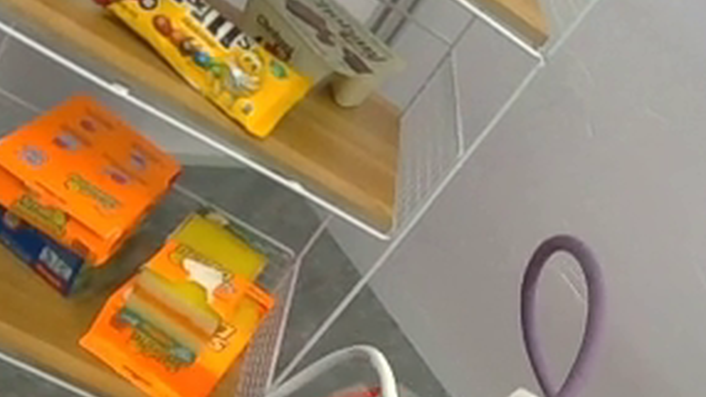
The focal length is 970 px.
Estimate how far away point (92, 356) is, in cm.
74.4
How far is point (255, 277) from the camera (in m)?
0.789
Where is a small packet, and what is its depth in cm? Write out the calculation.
Position in the image: (213, 55)
Opposite edges: (186, 78), (232, 21)
Span in the image = sqrt((232 - 186)**2 + (78 - 21)**2) = 73 px
True span ~ 4.8 cm
Distance = focal length * true span / span in the image = 970 * 4.8 / 73 = 63.8 cm
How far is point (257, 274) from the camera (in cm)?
87.1
